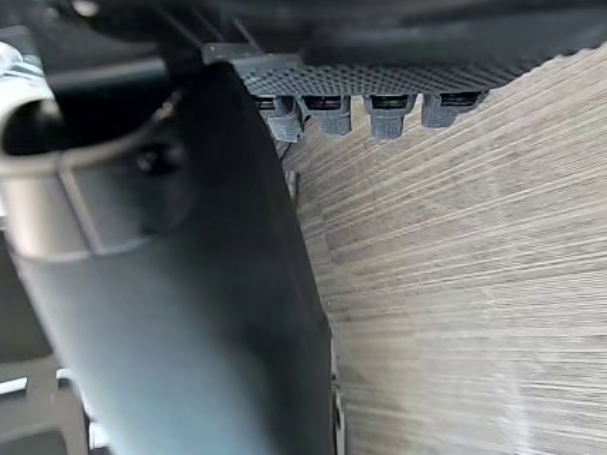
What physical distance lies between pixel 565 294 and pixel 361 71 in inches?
26.29

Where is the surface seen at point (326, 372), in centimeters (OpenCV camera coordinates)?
(0.4, 2.5, 7.4)

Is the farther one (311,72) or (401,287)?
(401,287)

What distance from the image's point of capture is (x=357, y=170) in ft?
3.255

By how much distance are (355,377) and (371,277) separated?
0.911 ft

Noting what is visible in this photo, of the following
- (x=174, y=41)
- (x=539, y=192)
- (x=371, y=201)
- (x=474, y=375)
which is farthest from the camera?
(x=371, y=201)

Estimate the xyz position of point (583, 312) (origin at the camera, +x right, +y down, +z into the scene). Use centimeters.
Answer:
(40.6, 12.6, 58.4)

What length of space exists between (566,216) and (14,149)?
678mm

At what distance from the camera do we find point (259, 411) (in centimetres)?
6.3

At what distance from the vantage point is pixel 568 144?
1.884 feet

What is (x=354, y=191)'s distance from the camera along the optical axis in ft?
3.314

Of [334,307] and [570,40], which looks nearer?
[570,40]

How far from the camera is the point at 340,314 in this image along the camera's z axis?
110.9cm

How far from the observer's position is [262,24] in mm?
54

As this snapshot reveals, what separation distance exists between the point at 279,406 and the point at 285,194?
0.031 meters

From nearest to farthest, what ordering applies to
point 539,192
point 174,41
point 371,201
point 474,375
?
point 174,41 < point 539,192 < point 474,375 < point 371,201

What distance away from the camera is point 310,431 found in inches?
2.73

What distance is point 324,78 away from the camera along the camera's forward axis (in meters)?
0.075

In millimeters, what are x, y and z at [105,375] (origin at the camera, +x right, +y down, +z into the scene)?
(-25, 19, 59)

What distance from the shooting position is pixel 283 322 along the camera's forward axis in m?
0.064

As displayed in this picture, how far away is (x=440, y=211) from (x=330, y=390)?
0.758m

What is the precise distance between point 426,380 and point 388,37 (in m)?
0.915

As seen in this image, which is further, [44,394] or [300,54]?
[44,394]
